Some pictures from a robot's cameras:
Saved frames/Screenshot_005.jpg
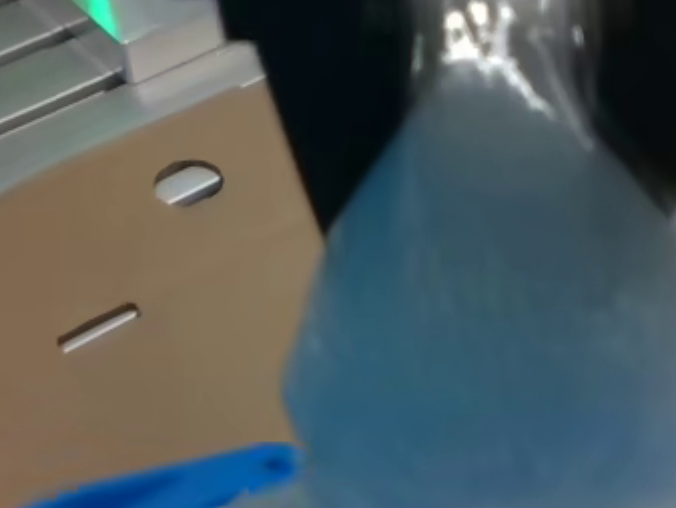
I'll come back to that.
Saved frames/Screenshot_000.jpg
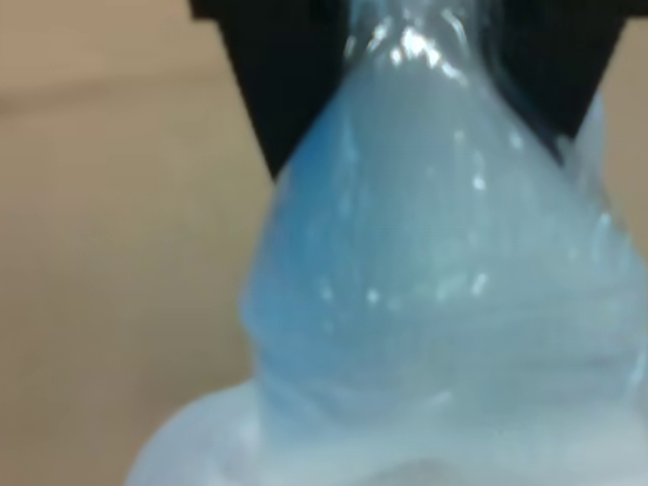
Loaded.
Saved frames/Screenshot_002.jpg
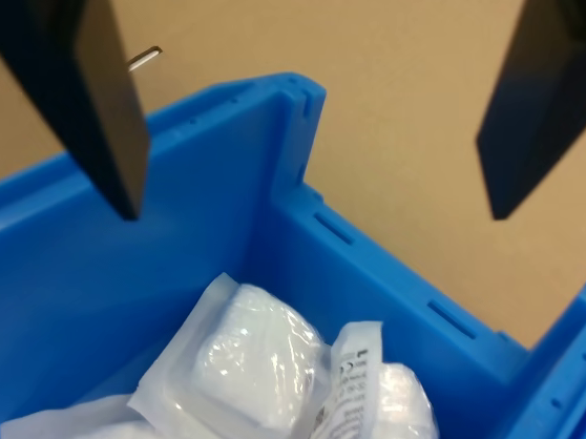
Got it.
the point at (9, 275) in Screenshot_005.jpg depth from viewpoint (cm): 43.0
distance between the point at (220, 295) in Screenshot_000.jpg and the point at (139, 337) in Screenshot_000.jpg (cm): 1.9
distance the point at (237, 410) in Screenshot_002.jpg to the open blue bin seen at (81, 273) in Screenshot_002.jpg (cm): 7.2
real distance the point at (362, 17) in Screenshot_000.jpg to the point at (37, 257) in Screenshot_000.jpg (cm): 12.2
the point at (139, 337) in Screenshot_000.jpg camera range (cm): 21.0
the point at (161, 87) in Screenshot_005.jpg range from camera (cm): 50.2
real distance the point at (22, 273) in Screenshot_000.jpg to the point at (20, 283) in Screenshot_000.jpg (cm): 0.2
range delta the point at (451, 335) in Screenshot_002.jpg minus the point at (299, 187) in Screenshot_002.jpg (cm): -4.2
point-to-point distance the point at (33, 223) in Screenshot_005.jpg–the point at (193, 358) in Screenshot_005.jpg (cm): 8.8
